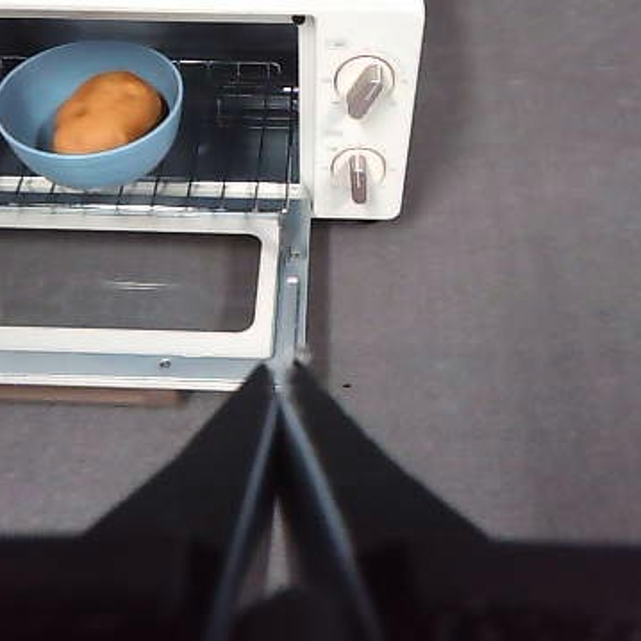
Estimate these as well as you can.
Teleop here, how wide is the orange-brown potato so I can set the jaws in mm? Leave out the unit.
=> 72
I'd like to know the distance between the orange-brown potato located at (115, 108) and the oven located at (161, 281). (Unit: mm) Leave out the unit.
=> 134
